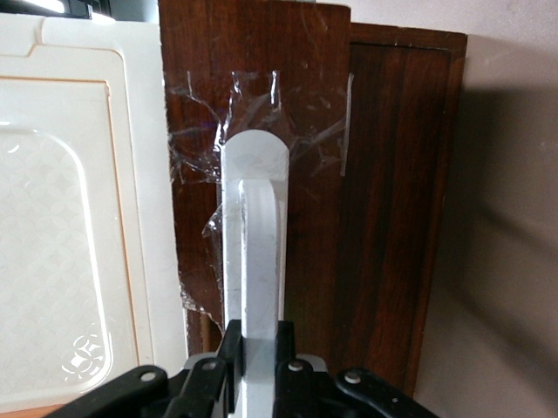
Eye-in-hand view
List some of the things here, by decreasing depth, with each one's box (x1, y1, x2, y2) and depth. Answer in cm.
brown wooden door: [160, 0, 466, 394]; 28.2 cm
white plastic panel: [0, 14, 187, 412]; 26.0 cm
clear plastic tape: [167, 71, 352, 298]; 15.5 cm

